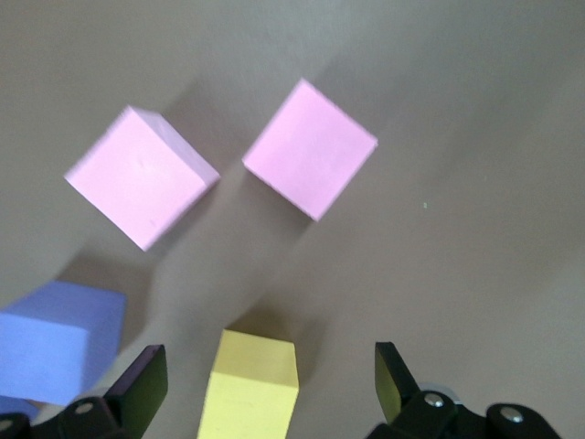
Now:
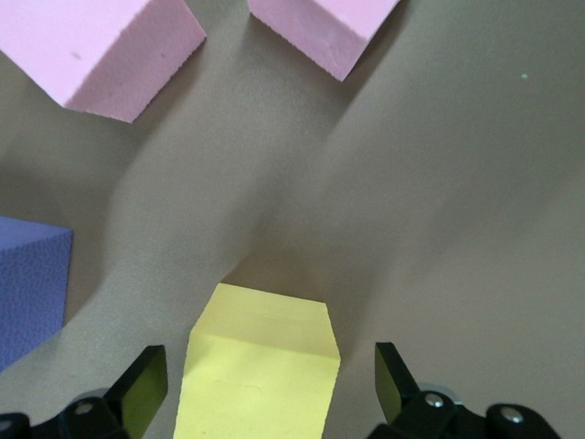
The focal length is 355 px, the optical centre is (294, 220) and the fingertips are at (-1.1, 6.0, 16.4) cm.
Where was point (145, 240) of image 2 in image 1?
[175, 302]
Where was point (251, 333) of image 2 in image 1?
[247, 371]
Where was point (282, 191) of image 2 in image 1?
[267, 272]
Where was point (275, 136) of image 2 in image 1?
[263, 238]
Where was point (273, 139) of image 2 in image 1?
[262, 240]
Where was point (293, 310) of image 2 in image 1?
[273, 351]
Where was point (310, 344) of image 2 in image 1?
[281, 377]
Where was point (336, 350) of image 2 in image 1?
[297, 381]
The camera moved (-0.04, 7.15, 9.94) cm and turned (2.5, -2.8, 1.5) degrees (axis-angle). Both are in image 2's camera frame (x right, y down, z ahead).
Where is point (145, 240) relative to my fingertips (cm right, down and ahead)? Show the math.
Same point in image 1: (175, 302)
Lens distortion: small
With the camera's turn undone = (175, 302) rotated by (-2.5, 2.8, -1.5) degrees = (195, 320)
Shift in y = 320 - 240 = 80 px
Pixels from centre = 320 - 220 = 100 px
Depth = (focal length * move down - pixels from centre * move ahead) / shift = (355 * 7.15 - 100 * 9.94) / 80 = (2538.25 - 994) / 80 = 1544.25 / 80 = 19.3 cm
Right of the camera = (x - centre x) * depth / focal length = (145 - 294) * 19.3 / 355 = -8.1 cm
Down from the camera = (y - centre y) * depth / focal length = (240 - 220) * 19.3 / 355 = 1.1 cm
Offset = (right, down, depth) - fingertips = (-8.1, 1.1, 19.3) - (-1.1, 6.0, 16.4) = (-7.0, -4.9, 2.9) cm
Between the fingers? no
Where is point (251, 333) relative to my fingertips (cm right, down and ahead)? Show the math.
Same point in image 1: (247, 371)
Lens distortion: small
With the camera's turn undone = (247, 371) rotated by (-2.5, 2.8, -1.5) degrees = (268, 390)
Shift in y = 390 - 333 = 57 px
Pixels from centre = 390 - 220 = 170 px
Depth = (focal length * move down - pixels from centre * move ahead) / shift = (355 * 7.15 - 170 * 9.94) / 57 = (2538.25 - 1689.8) / 57 = 848.45 / 57 = 14.9 cm
Right of the camera = (x - centre x) * depth / focal length = (251 - 294) * 14.9 / 355 = -1.8 cm
Down from the camera = (y - centre y) * depth / focal length = (333 - 220) * 14.9 / 355 = 4.7 cm
Offset = (right, down, depth) - fingertips = (-1.8, 4.7, 14.9) - (-1.1, 6.0, 16.4) = (-0.7, -1.3, -1.5) cm
Between the fingers? maybe
